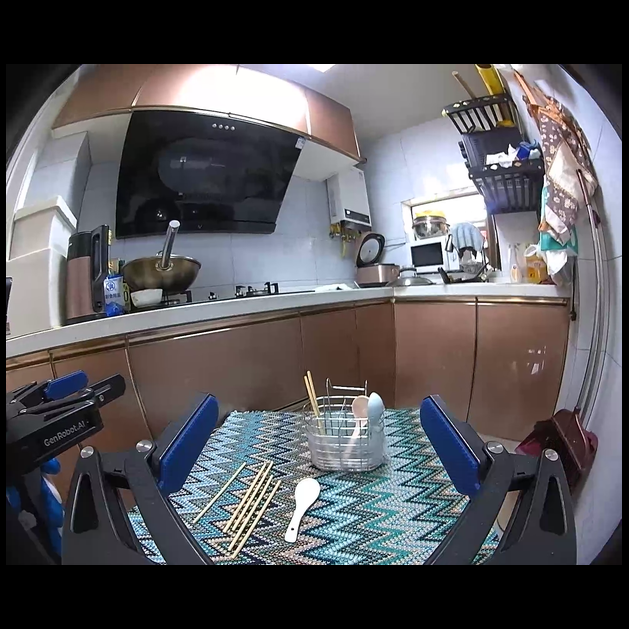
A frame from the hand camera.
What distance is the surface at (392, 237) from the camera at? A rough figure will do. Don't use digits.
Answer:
One thousand seven hundred twenty-nine millimetres.
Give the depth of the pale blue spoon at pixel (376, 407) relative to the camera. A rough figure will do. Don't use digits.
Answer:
Three hundred seventy-two millimetres.
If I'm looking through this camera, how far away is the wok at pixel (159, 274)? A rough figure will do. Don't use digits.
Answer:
Six hundred forty millimetres.
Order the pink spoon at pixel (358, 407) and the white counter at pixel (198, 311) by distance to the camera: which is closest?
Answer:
The pink spoon.
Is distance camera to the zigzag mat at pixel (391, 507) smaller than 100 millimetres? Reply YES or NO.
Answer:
NO.
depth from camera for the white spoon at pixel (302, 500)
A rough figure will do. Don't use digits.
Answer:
Three hundred twenty-one millimetres.
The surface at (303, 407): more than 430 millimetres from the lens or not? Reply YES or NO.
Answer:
YES.
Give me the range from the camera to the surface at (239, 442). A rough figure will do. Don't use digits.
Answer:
Five hundred thirteen millimetres.
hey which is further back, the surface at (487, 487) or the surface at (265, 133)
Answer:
The surface at (265, 133).
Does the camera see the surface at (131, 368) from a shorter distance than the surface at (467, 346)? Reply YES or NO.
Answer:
YES.
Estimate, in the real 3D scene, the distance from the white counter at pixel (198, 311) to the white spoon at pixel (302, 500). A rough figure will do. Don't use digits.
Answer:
Five hundred eighteen millimetres.
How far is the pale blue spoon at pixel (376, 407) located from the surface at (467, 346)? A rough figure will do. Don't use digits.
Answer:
Seven hundred ninety-nine millimetres.
